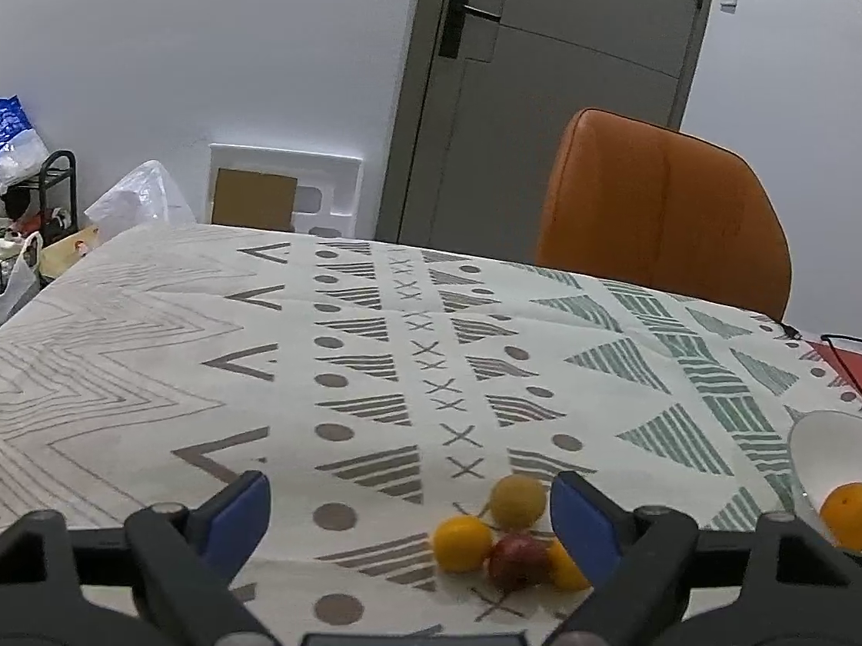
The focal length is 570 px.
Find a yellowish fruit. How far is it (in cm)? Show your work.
Location: (459, 541)
Edge pixels: (431, 544), (493, 544)
Apparent size = 493 − 431 = 62 px
Real size ≈ 2.5 cm
Depth = focal length × real size / apparent size = 570 × 2.5 / 62 = 23.0 cm
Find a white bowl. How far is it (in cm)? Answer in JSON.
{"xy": [835, 447], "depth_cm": 30.9}
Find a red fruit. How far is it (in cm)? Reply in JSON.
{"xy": [519, 561], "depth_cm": 21.1}
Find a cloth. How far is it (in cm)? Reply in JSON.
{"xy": [387, 381], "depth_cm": 32.8}
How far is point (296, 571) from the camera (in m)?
0.208
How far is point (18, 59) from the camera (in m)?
1.324
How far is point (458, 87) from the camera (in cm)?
154.0
